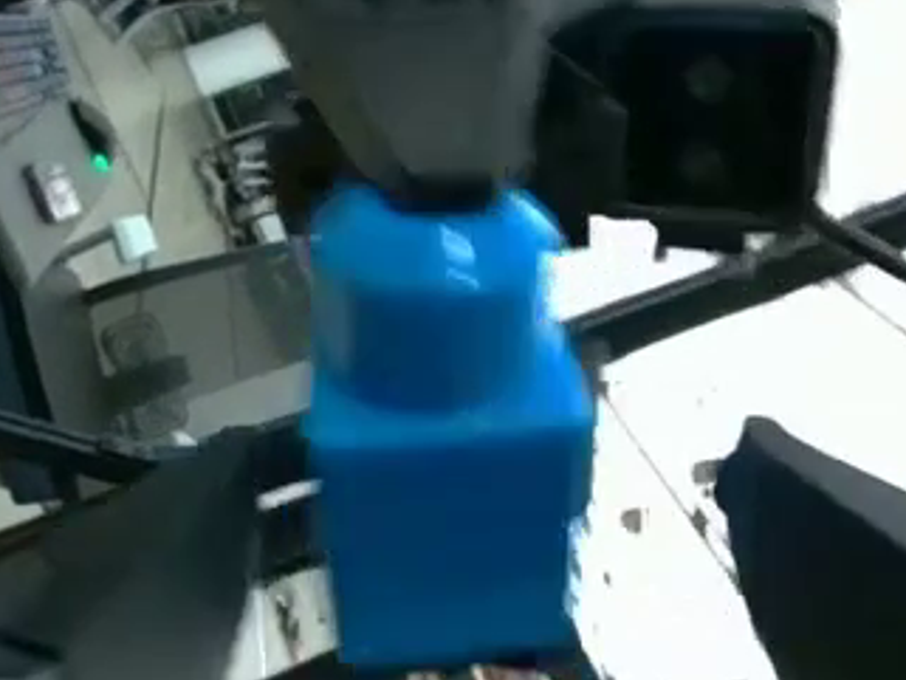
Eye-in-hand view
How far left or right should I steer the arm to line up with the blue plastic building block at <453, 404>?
Left: 0.5 centimetres
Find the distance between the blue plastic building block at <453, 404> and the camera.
9.5 centimetres
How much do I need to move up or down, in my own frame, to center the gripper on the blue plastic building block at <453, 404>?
Up: 1.3 centimetres
